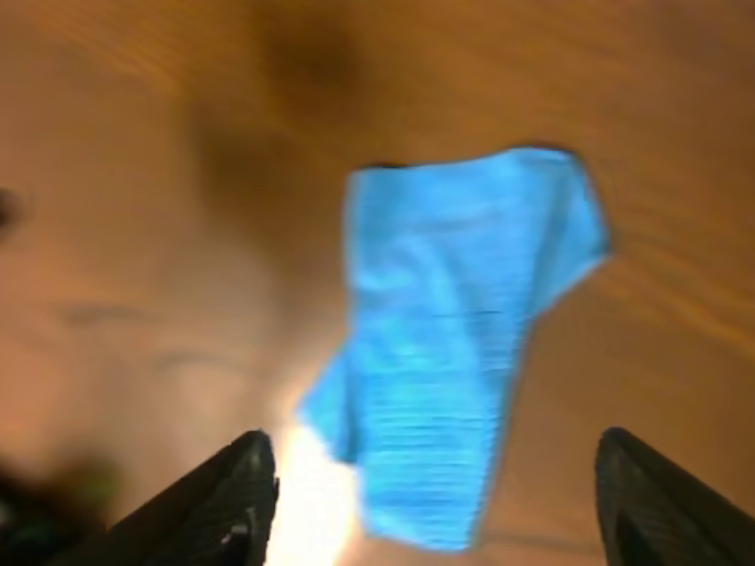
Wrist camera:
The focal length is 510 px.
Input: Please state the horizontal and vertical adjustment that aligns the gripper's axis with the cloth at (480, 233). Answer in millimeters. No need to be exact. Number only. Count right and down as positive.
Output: 40, 64
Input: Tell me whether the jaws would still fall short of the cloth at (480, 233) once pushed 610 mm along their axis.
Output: no
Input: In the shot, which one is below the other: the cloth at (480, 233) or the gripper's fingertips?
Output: the gripper's fingertips
